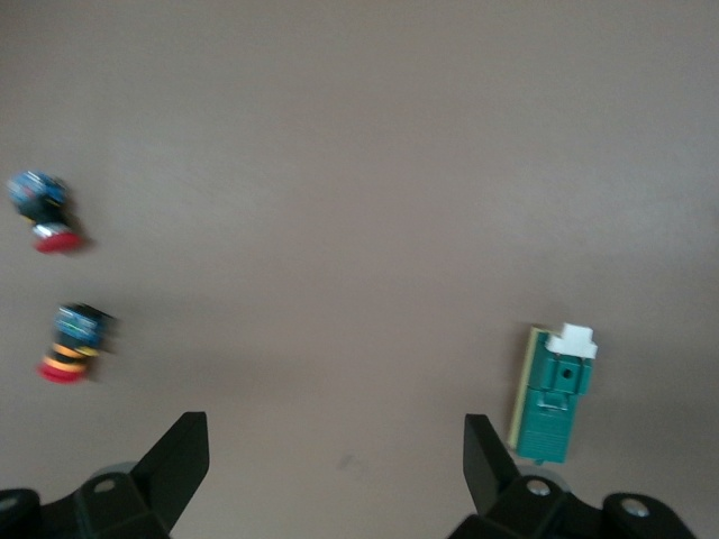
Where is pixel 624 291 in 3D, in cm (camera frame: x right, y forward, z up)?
(25.7, 42.6, -1.7)

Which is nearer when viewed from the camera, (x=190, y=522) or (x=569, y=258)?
(x=569, y=258)

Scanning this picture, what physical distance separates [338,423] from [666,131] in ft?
1.416

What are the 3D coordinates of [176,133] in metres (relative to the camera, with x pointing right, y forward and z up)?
(-0.188, 0.438, 0.143)

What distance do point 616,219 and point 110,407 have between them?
1.808 ft

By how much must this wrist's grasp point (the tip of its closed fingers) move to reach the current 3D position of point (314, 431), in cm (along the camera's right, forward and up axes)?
(-4.0, 28.4, -10.0)

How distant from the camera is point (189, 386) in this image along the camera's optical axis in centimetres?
45.2

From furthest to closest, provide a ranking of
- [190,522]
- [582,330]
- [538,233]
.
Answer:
[190,522]
[538,233]
[582,330]

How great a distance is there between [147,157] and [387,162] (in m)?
0.244

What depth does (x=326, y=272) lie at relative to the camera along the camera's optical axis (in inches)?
17.27

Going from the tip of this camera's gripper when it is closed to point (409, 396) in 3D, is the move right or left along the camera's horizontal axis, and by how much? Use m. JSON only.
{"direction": "right", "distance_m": 0.057}

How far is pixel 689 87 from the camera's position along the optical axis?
1.352 feet

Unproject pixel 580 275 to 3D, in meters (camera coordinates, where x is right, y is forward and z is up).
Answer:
(0.214, 0.427, -0.001)

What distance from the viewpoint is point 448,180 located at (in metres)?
0.428

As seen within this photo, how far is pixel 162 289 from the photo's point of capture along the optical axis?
0.448m

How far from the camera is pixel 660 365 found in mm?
428

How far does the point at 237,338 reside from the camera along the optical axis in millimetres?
447

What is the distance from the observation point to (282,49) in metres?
0.429

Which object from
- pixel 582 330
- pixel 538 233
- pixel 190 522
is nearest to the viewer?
pixel 582 330

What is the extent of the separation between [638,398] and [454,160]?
0.300 meters

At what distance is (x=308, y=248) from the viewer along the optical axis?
0.438 meters

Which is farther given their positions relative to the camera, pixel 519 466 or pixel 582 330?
pixel 519 466

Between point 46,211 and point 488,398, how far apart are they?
477mm

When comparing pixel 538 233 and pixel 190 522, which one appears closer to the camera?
pixel 538 233

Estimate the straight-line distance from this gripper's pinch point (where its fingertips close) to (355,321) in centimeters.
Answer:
27.6

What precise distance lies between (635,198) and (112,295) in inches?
21.07

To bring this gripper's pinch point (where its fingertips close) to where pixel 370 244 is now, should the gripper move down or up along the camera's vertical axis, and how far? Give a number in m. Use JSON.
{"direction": "up", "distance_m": 0.092}
